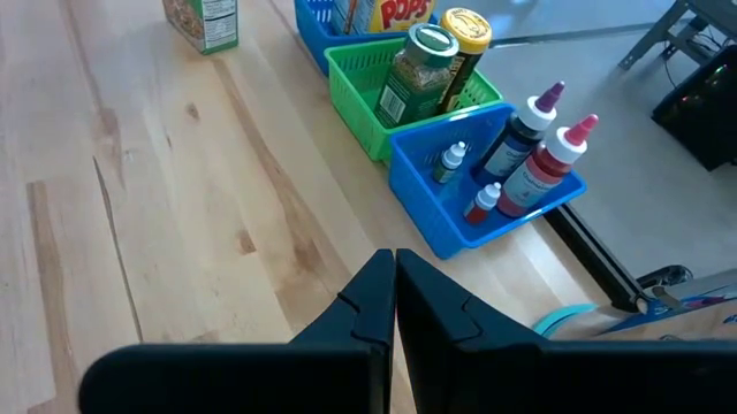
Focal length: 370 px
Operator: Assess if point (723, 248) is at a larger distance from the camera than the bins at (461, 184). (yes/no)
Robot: yes
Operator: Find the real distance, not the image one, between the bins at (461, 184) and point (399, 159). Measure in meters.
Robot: Straight line: 0.097 m.
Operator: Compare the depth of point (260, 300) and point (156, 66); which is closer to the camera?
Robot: Pretty sure it's point (260, 300).
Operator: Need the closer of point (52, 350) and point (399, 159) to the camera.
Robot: It's point (52, 350).
